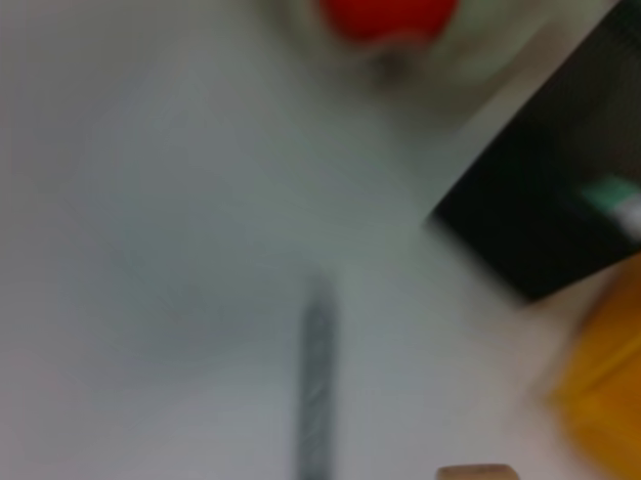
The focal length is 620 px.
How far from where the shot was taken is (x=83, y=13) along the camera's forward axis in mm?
365

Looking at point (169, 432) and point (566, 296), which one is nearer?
point (169, 432)

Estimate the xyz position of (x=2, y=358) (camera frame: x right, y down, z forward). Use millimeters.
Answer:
(-153, 57, 302)

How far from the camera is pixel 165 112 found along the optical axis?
1.159 ft

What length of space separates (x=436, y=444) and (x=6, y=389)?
211mm

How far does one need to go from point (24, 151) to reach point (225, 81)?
11.6cm

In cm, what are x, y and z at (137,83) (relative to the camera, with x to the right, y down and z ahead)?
(-10.4, -8.9, 35.6)

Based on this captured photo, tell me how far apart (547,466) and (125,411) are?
0.214 meters

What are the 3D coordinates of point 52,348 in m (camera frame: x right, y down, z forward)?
(-0.131, 0.053, 0.307)

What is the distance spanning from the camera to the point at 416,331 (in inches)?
13.13

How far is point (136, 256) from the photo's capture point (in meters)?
0.326

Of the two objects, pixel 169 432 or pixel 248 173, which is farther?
pixel 248 173

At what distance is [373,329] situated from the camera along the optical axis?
1.084ft

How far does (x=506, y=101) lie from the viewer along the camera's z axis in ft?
1.261

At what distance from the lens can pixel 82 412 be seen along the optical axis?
0.299m

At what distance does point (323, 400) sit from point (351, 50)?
18.9 centimetres

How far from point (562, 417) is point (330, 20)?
243 millimetres

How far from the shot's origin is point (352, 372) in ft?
1.056

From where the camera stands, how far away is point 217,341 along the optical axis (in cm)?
31.8

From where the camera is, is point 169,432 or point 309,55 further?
point 309,55
